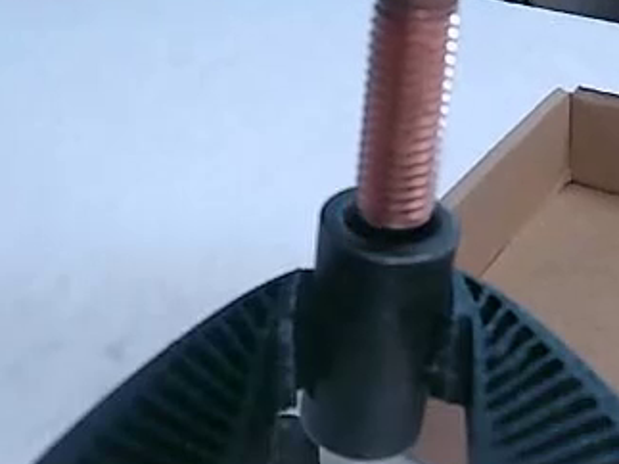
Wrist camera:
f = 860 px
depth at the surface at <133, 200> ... 36.0 cm.
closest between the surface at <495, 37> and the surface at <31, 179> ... The surface at <31, 179>.
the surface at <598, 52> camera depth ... 42.1 cm.
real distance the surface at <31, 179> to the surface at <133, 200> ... 5.1 cm.
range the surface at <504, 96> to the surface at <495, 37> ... 6.6 cm.
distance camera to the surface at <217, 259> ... 32.3 cm.
